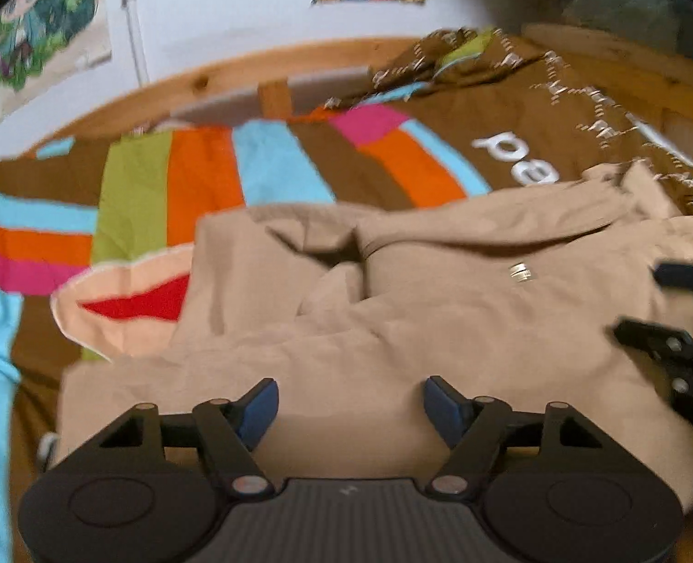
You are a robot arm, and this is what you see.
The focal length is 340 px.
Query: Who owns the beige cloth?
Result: The photo can't tell who owns it.
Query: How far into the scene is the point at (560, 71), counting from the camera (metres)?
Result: 0.377 meters
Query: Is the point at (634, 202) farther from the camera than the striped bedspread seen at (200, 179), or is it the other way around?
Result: the striped bedspread seen at (200, 179)
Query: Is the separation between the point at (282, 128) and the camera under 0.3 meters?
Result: nope
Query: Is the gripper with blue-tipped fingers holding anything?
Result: No, its blue-tipped fingers are open and don't appear to be gripping anything.
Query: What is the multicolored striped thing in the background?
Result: It is a patterned fabric cover, like a bedspread, spread over the bed.
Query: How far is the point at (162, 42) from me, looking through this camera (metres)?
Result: 0.399 meters
